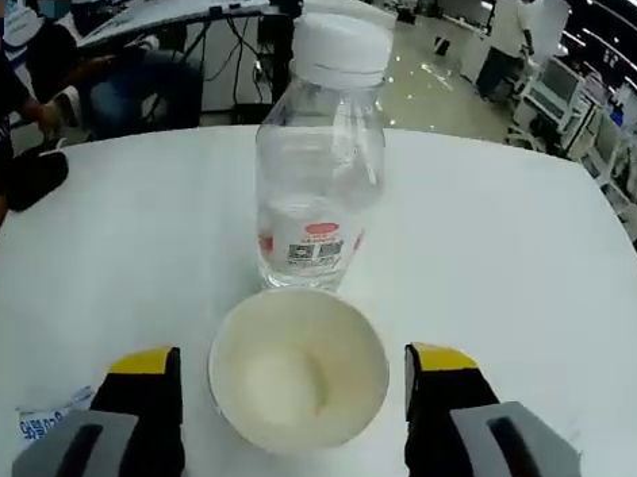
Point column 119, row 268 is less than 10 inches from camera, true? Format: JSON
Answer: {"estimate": true}
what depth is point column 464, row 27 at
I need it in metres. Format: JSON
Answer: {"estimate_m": 3.079}
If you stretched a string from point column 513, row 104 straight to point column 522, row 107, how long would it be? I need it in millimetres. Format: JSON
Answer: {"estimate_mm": 588}
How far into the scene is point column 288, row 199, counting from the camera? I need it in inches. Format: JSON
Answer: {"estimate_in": 4.2}
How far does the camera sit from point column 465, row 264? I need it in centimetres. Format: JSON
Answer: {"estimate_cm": 24.4}
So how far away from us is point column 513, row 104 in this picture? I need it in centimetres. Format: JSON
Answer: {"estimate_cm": 257.9}
